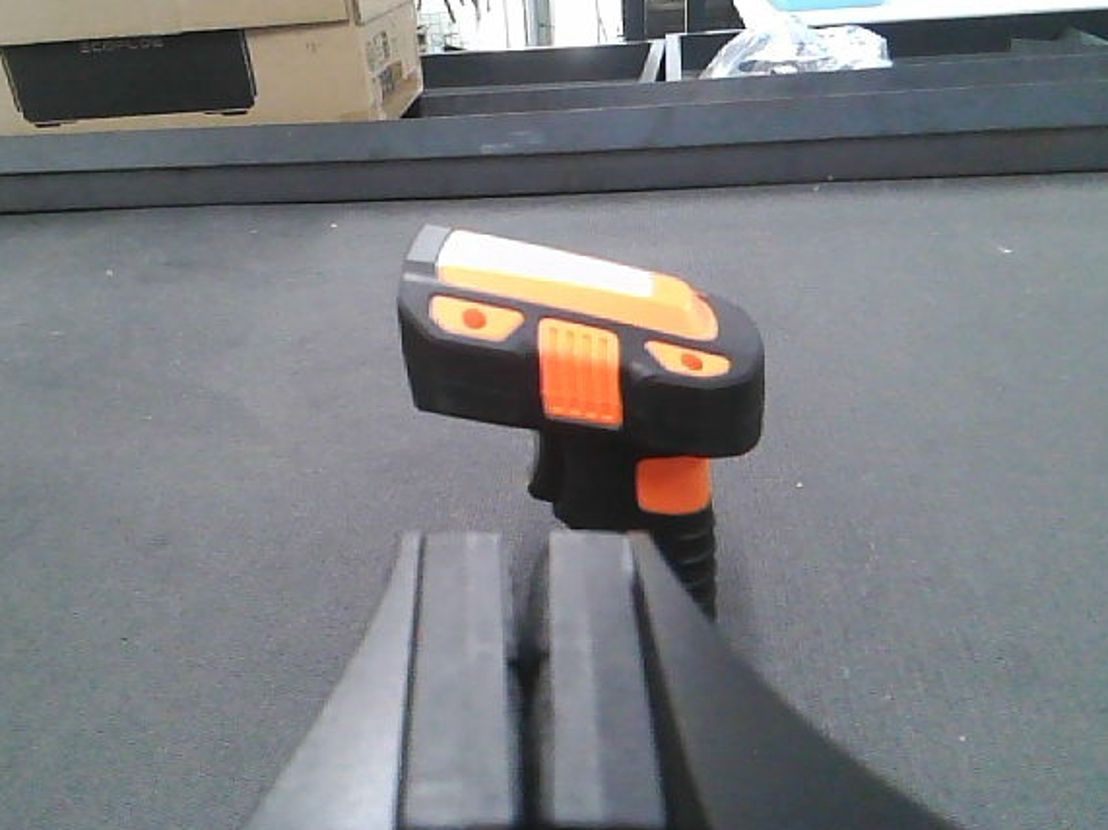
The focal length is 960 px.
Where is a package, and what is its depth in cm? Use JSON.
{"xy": [781, 45], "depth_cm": 157.6}
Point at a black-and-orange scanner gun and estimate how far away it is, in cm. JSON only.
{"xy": [633, 369], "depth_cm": 24.4}
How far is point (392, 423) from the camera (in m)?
0.546
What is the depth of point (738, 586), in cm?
40.2
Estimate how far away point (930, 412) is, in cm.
51.1
